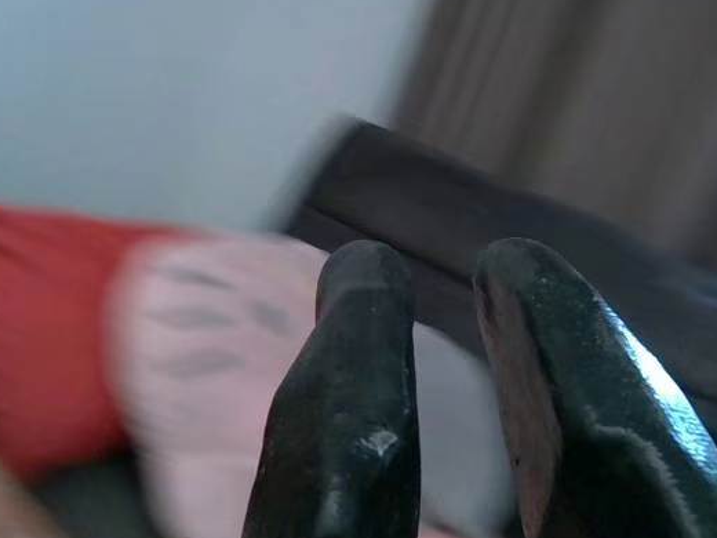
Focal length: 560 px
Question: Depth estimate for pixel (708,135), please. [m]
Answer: 0.912

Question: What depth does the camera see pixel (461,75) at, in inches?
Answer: 42.1

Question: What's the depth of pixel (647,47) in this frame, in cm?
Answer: 92.9

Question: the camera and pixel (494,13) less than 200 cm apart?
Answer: Yes.

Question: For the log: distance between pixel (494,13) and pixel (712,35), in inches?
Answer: 14.3

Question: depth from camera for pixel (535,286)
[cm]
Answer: 7.4

